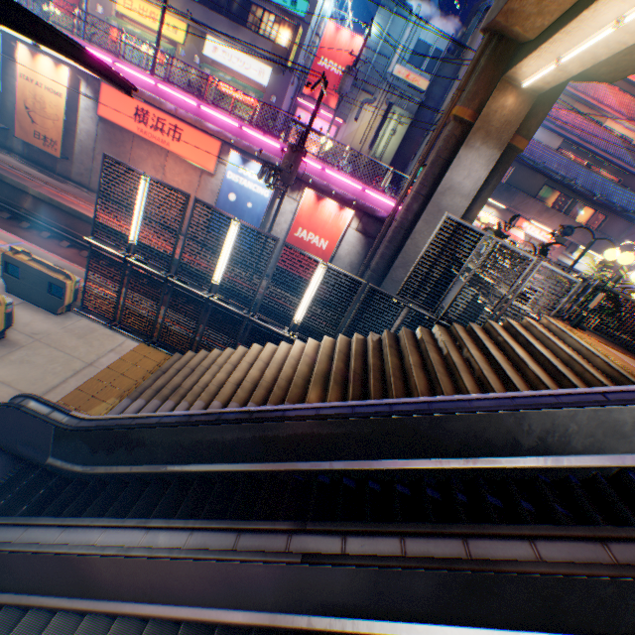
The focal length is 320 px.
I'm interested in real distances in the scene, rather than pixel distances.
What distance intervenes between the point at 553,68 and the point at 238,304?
12.1 metres

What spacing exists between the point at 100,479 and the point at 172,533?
140 inches

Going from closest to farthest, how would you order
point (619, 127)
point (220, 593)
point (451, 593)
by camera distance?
1. point (451, 593)
2. point (220, 593)
3. point (619, 127)

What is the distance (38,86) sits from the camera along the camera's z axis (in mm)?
16062

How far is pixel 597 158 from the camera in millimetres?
25109

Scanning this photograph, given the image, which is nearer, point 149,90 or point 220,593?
point 220,593

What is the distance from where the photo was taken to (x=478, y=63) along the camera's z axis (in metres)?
12.3

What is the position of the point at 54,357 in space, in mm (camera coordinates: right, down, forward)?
(-6825, 1041, 8227)

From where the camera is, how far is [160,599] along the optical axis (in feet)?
11.7

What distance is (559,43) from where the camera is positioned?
28.6 ft

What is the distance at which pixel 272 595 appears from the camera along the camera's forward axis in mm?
3215

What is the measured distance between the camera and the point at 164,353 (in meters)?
10.0

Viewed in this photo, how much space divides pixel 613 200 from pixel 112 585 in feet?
110

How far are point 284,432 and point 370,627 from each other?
244cm

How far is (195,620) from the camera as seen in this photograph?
3486 millimetres

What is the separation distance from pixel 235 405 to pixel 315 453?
8.09 feet

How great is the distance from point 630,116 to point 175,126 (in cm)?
3334

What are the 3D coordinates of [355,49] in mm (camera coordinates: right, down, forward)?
(2912, -20459, 24203)

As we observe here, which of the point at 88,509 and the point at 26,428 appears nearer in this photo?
the point at 88,509

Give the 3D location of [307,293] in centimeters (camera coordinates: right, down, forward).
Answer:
(-29, -68, 890)

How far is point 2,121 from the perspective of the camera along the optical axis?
17625 mm

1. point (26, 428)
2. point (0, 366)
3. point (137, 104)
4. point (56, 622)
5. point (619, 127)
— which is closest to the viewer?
point (56, 622)

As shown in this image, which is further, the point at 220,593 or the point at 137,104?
the point at 137,104
